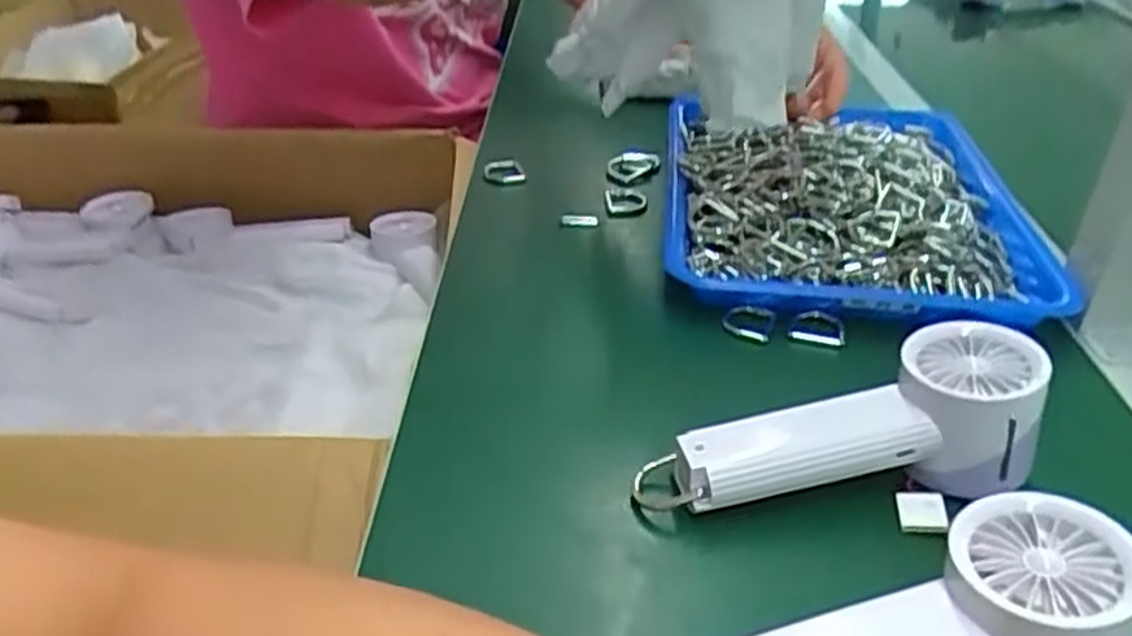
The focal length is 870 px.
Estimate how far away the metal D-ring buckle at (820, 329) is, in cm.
52.3
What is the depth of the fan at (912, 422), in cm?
41.6
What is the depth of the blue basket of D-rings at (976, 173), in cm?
63.0
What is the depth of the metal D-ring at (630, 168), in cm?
70.2
